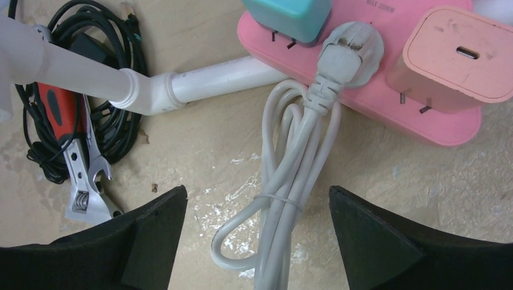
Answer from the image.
- In the camera's image, would moving the white pipe near (x=43, y=63) straight to the left head it toward the pink power strip near (x=444, y=129)?
- no
- Is pulling the white pipe near (x=43, y=63) to the left in the photo a way to move it away from the pink power strip near (x=444, y=129)?
- yes
- Compared with the pink power strip near (x=444, y=129), does the white pipe near (x=43, y=63) have more room between it and the photo's top edge?
- no
